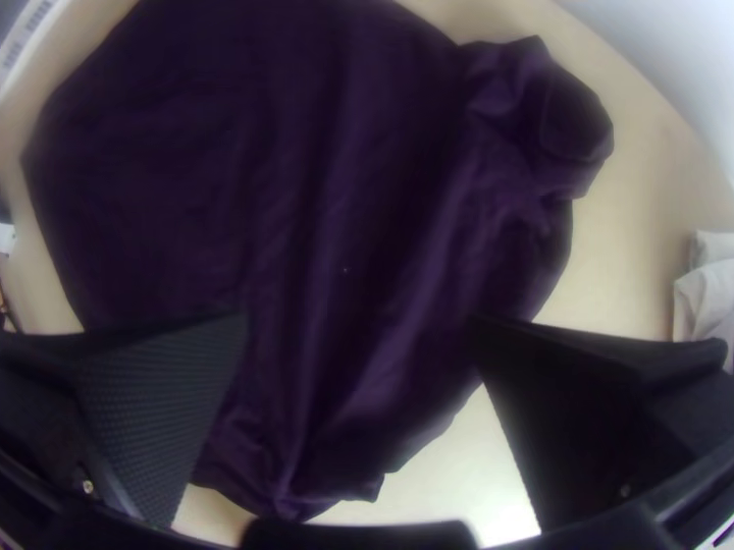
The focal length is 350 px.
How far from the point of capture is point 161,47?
0.282m

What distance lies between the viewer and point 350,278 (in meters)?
0.265

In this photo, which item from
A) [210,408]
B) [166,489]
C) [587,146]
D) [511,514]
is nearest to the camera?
[166,489]

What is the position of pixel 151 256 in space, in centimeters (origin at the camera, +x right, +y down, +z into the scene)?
(-20.5, -1.3, 28.9)

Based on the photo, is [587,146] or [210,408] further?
[587,146]

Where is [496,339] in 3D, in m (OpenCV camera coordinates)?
(0.035, 0.018, 0.090)

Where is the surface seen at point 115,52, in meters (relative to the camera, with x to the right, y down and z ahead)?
(-0.323, -0.272, 0.290)

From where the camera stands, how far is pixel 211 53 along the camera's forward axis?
277 mm

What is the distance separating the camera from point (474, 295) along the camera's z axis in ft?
0.802

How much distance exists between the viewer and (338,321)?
0.265 m

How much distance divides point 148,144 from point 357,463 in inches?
13.91

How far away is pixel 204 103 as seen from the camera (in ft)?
0.915

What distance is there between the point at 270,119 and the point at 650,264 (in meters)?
0.371

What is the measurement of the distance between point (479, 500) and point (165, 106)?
1.618 feet

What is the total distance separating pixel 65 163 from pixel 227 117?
0.252 metres

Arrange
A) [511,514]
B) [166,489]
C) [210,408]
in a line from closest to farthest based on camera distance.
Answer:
[166,489], [210,408], [511,514]

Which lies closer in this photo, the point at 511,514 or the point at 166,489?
the point at 166,489

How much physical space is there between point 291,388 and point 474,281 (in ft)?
0.530

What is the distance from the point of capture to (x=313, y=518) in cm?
28.5

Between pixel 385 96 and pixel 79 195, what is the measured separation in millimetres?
358

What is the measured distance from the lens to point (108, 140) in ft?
0.953

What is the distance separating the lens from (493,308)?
9.49 inches

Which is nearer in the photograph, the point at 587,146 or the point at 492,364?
the point at 492,364
